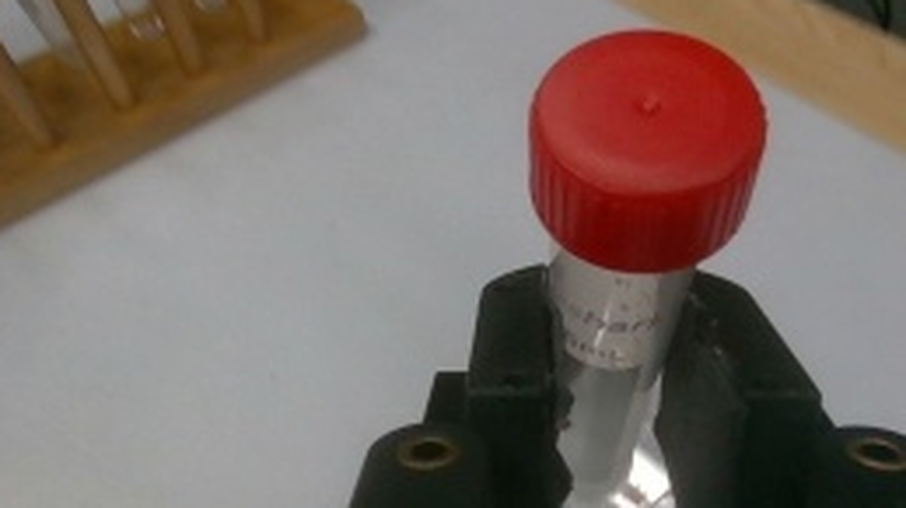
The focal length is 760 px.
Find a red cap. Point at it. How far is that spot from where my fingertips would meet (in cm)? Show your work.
Where the fingertips would meet: pixel (593, 352), depth ≈ 11.2 cm
Red cap: pixel (645, 110), depth ≈ 5.7 cm
Ahead = object depth - fingertip depth = 5.7 - 11.2 = -5.5 cm
Right of the fingertips ≈ -0.1 cm
Down from the fingertips ≈ -2.2 cm
Straight-line distance = √(ahead² + right² + down²) = √((-5.5)² + (-0.1)² + (-2.2)²) = 5.9 cm
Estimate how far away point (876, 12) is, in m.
1.39
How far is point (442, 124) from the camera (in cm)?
30.7
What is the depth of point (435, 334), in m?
0.25
